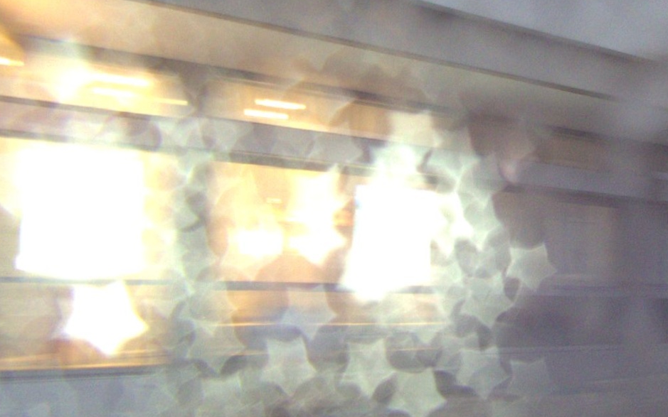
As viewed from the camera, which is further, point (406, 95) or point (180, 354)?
point (406, 95)

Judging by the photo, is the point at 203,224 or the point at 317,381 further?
the point at 203,224

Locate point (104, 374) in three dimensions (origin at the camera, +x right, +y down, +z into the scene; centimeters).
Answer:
(-219, 155, 702)

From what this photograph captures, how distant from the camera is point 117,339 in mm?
7406

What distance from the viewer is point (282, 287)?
709cm

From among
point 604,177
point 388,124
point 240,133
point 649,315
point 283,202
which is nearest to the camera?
point 240,133

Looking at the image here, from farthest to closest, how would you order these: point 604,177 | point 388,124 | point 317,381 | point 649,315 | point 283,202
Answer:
point 649,315 → point 604,177 → point 388,124 → point 283,202 → point 317,381

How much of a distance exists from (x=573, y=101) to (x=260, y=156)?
12.5ft

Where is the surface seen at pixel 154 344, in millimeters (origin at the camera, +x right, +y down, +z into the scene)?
(-1782, 1320, 7241)

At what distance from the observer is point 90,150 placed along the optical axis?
7334mm

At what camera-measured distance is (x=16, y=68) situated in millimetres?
7998

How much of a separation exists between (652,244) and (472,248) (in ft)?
10.5

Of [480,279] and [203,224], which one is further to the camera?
[480,279]

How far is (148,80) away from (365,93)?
7.92ft

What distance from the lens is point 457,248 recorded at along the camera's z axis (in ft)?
27.8

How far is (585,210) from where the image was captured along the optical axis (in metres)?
10.1

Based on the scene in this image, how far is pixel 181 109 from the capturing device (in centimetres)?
740

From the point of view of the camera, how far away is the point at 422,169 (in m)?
8.48

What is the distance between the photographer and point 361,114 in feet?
28.9

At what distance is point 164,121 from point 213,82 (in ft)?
2.29

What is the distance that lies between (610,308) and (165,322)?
20.7 ft

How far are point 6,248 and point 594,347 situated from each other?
7.38 meters

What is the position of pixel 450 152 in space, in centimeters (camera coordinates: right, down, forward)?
(143, -66, 847)
